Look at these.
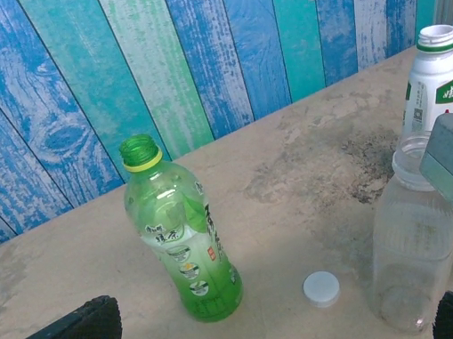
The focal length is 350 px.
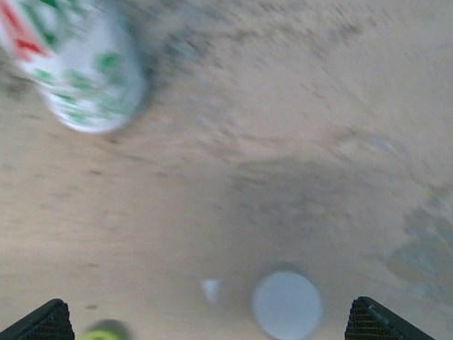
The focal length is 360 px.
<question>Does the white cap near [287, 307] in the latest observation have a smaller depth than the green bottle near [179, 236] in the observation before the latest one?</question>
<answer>yes</answer>
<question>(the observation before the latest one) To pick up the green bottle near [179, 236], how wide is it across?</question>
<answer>about 5.8 centimetres</answer>
